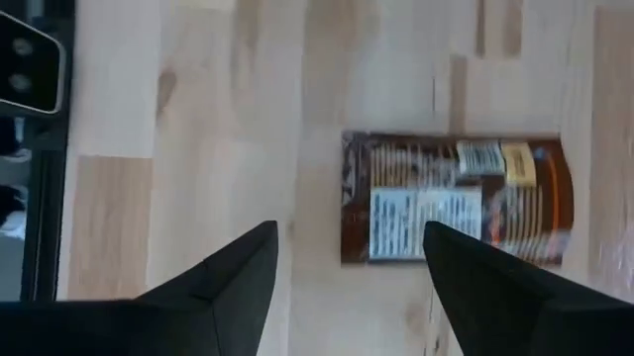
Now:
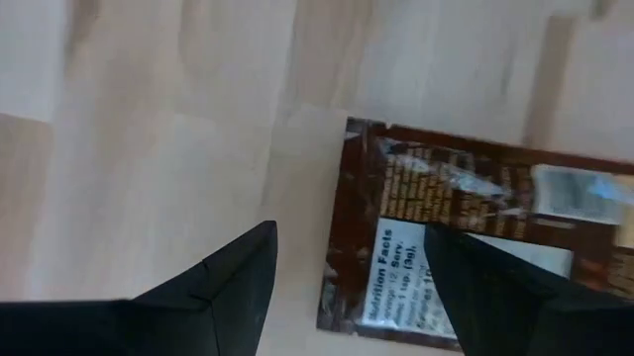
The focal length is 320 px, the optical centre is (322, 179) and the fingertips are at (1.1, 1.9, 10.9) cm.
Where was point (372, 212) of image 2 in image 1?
[366, 186]
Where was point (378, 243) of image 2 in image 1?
[372, 204]
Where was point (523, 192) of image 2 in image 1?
[451, 162]
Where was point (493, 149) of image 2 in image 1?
[431, 139]
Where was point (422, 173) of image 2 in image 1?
[392, 158]
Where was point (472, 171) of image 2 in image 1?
[420, 153]
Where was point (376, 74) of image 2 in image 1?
[357, 102]
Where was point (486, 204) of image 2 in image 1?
[431, 171]
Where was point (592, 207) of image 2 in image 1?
[490, 165]
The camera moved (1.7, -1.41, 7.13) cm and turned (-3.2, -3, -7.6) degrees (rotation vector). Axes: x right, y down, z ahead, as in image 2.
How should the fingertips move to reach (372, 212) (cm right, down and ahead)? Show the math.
Match in image 1: (366, 186)
Lens distortion: small
With the camera's turn undone = (366, 186) rotated by (3.2, 3, 7.6) degrees = (383, 175)
Disparity in y = 175 - 212 = -37 px
Pixels from centre = 175 - 179 = -4 px
Depth = (focal length * move down - pixels from centre * move ahead) / disparity = (320 * (-1.41) - (-4) * 7.13) / (-37) = (-451.2 - (-28.52)) / (-37) = -422.68 / (-37) = 11.4 cm
Right of the camera = (x - centre x) * depth / focal length = (372 - 322) * 11.4 / 320 = 1.8 cm
Down from the camera = (y - centre y) * depth / focal length = (212 - 179) * 11.4 / 320 = 1.2 cm
From the fingertips = (right, down, depth) - fingertips = (1.8, 1.2, 11.4) - (1.1, 1.9, 10.9) = (0.7, -0.7, 0.5) cm
Between the fingers? maybe
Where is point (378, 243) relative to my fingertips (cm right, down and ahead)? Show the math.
Match in image 1: (372, 204)
Lens distortion: small
With the camera's turn undone = (372, 204) rotated by (3.2, 3, 7.6) degrees = (386, 194)
Disparity in y = 194 - 243 = -49 px
Pixels from centre = 194 - 179 = 15 px
Depth = (focal length * move down - pixels from centre * move ahead) / disparity = (320 * (-1.41) - 15 * 7.13) / (-49) = (-451.2 - 106.95) / (-49) = -558.15 / (-49) = 11.4 cm
Right of the camera = (x - centre x) * depth / focal length = (378 - 322) * 11.4 / 320 = 2.0 cm
Down from the camera = (y - centre y) * depth / focal length = (243 - 179) * 11.4 / 320 = 2.3 cm
From the fingertips = (right, down, depth) - fingertips = (2.0, 2.3, 11.4) - (1.1, 1.9, 10.9) = (0.9, 0.4, 0.5) cm
Between the fingers? yes
